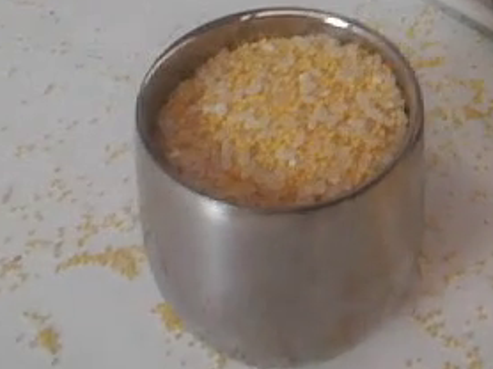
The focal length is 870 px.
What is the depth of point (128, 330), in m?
0.26
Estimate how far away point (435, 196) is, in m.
0.29
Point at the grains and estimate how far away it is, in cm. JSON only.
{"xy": [284, 117], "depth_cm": 20.5}
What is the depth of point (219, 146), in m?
0.20
